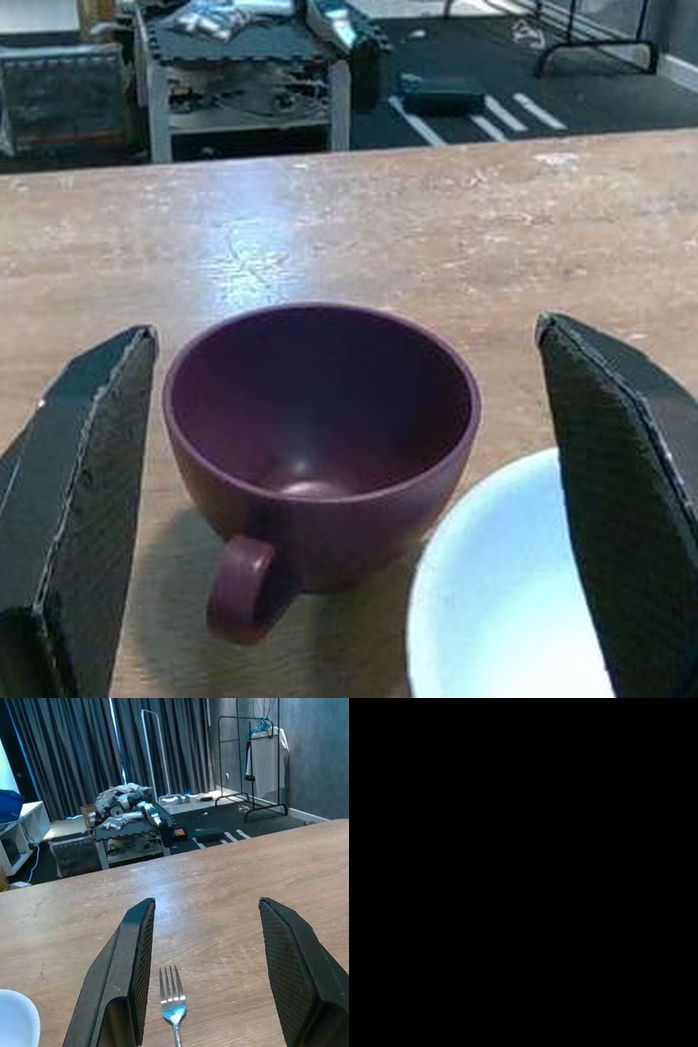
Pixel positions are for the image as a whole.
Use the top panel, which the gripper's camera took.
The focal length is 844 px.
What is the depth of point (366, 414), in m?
0.31
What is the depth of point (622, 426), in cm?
8.1
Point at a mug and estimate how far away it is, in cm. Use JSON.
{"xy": [319, 438], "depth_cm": 30.9}
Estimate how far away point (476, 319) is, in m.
0.42
